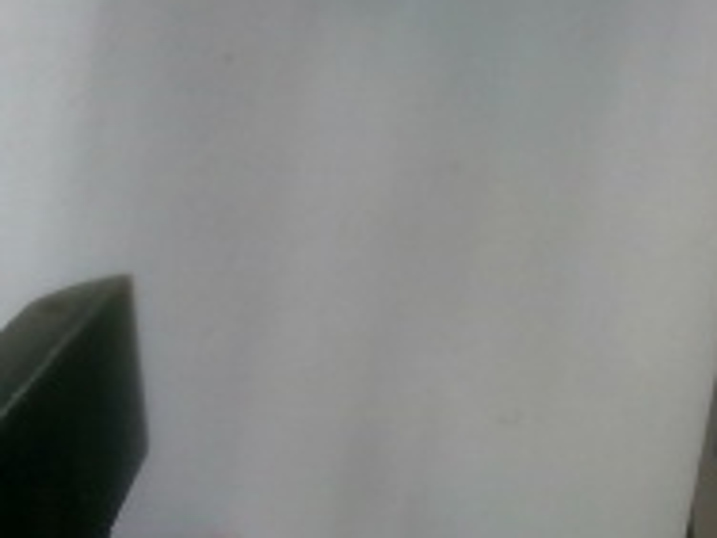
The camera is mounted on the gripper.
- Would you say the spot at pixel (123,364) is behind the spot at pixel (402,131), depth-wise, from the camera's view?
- Nope.
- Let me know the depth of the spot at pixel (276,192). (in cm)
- 26.1 centimetres.
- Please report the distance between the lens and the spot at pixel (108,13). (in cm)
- 25.9 centimetres.
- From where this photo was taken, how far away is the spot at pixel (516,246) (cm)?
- 25.8 centimetres.
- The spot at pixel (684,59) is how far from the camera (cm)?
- 25.0 centimetres.
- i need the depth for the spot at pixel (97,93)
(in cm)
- 26.2 centimetres.
